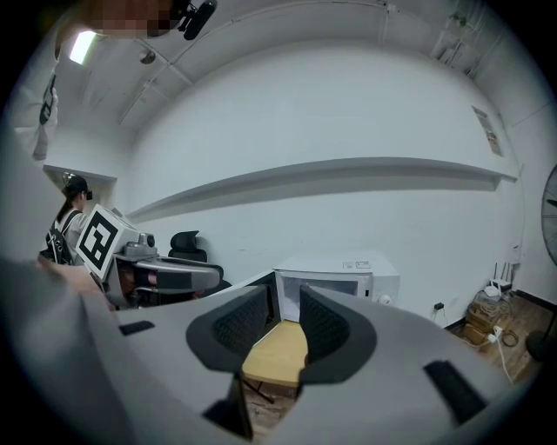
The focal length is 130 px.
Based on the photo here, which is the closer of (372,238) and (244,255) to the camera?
(372,238)

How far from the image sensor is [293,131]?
74.9 cm

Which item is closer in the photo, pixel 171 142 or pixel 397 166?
pixel 397 166

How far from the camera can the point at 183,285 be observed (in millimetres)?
116

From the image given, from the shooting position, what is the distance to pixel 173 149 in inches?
43.22

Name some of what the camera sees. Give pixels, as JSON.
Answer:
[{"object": "person", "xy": [67, 214]}, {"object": "table", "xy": [276, 350]}]

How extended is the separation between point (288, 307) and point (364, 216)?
28.24 inches

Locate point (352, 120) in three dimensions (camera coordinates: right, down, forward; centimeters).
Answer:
(46.9, -64.5, 65.2)

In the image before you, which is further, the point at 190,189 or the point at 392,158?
the point at 190,189

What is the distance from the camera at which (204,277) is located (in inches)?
5.21

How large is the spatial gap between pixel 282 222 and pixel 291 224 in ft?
0.230

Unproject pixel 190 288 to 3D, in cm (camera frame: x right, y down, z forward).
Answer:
(-9.9, 7.5, 11.9)

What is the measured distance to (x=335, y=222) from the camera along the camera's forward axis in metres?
0.838

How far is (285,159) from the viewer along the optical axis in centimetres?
75.9

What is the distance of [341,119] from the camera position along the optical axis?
0.670m

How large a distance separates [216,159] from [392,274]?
3.951 ft

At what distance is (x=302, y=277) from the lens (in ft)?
1.550

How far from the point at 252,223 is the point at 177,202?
1019 millimetres
